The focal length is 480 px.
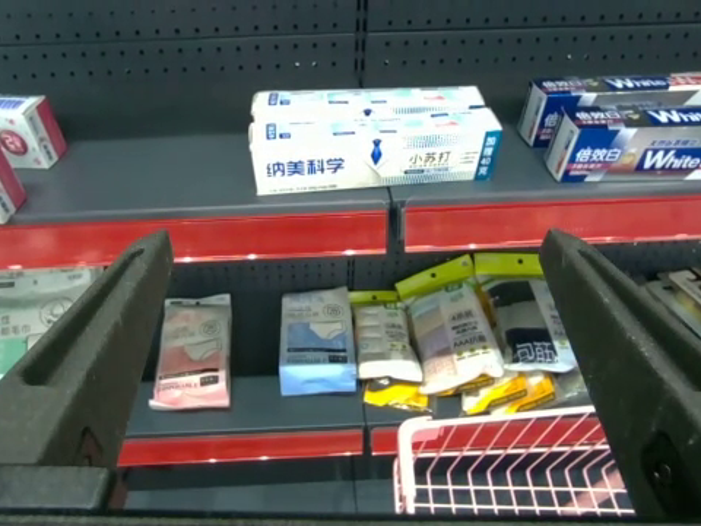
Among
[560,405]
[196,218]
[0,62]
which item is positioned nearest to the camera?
[196,218]

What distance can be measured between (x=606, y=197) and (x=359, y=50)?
0.35m

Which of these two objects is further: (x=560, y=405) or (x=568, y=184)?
(x=560, y=405)

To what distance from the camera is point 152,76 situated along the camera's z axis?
2.019 feet

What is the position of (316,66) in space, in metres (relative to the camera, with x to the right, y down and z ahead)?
(-0.047, -0.257, 0.628)

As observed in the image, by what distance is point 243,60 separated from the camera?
2.022 ft

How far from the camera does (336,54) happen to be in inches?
24.47

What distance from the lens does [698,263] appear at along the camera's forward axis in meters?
0.94

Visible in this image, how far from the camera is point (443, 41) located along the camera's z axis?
2.050 feet

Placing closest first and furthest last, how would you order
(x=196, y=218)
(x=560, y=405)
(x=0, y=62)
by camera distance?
(x=196, y=218)
(x=0, y=62)
(x=560, y=405)

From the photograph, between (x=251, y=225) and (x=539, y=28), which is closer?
(x=251, y=225)

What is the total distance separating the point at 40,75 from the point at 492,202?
0.59 metres

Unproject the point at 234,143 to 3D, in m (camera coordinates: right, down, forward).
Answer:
(-0.124, -0.126, 0.502)

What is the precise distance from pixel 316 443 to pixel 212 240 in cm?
42.4

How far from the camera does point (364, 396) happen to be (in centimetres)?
74.9

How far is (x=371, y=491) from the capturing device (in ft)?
3.34

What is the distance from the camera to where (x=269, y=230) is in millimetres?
415

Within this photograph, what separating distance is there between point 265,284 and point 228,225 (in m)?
0.46

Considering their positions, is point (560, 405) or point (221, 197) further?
point (560, 405)

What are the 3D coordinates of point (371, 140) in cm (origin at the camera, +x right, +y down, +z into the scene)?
(1.6, -10.2, 40.5)

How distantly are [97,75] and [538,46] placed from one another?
1.887ft

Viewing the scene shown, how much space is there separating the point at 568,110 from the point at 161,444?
674 mm

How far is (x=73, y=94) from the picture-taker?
2.027 feet
